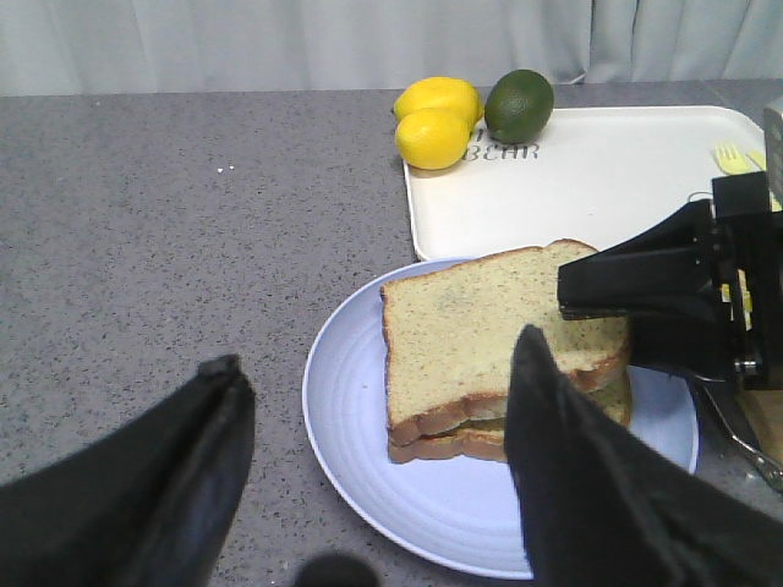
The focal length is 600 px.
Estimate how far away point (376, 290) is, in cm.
41.4
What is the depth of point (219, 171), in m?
0.587
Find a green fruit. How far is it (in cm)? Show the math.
Pixel: (520, 103)
Edge pixels: (500, 143), (536, 72)
Size in pixels = √((536 − 500)² + (143 − 72)²) = 80 px
True size ≈ 7.7 cm
Distance = focal length × true size ÷ size in pixels = 600 × 7.7 ÷ 80 = 57.8 cm
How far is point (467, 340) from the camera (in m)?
0.341
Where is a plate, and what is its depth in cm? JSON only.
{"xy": [356, 405], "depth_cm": 36.7}
